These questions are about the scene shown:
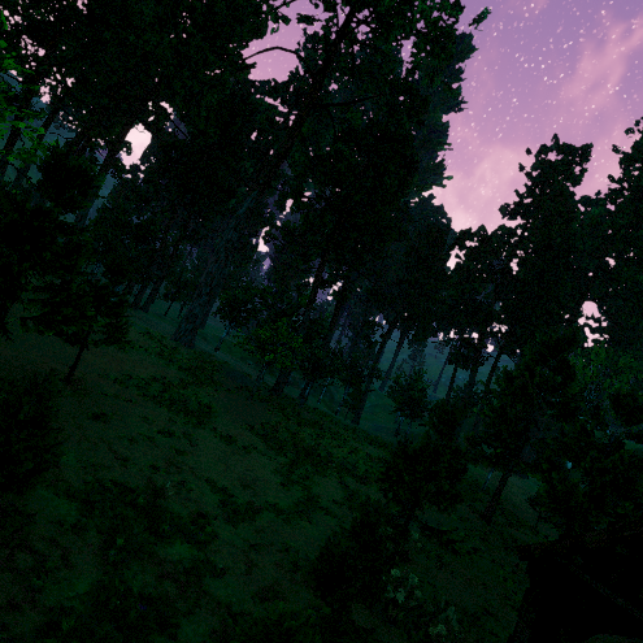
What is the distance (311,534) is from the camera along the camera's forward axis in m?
14.7

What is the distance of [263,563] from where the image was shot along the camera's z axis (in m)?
11.9

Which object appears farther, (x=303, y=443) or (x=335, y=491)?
(x=303, y=443)

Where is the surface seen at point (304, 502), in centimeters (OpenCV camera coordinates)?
(-72, 724, 1686)

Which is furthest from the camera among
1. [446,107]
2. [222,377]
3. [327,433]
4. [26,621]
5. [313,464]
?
[446,107]

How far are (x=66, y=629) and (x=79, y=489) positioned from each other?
5076 millimetres

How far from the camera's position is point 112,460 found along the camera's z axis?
45.0 ft

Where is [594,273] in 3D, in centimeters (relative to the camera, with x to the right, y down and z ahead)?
(2937, -519, 4531)

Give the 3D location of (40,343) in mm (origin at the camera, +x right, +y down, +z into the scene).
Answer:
(-15097, 1192, 22071)

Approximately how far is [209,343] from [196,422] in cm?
2767

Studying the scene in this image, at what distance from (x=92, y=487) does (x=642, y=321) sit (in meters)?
49.4

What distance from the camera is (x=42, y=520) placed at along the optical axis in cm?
963

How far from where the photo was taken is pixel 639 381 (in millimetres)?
53076

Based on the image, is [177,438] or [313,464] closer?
[177,438]

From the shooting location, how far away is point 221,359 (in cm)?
3964

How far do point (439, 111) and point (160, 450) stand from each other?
78.5m

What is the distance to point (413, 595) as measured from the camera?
1350cm

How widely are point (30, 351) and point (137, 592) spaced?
17379 millimetres

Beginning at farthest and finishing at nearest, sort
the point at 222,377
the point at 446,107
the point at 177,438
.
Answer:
the point at 446,107, the point at 222,377, the point at 177,438

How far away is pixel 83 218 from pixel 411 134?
94.4 feet

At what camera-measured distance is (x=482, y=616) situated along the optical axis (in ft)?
46.2

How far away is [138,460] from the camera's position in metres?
14.5

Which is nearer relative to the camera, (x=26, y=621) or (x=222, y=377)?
(x=26, y=621)
